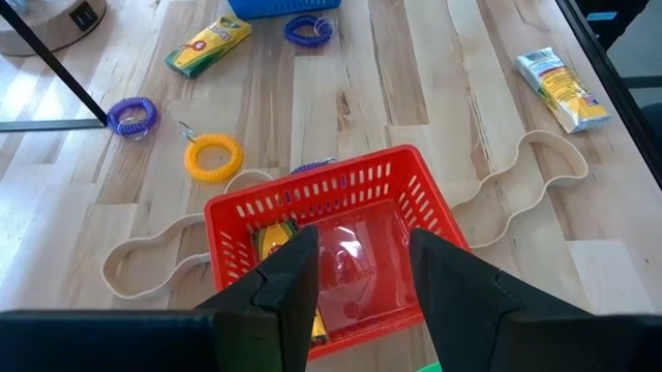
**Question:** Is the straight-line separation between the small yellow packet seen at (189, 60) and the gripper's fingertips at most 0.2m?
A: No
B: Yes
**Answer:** A

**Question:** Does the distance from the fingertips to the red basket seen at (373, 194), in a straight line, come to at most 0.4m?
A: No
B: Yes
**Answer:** B

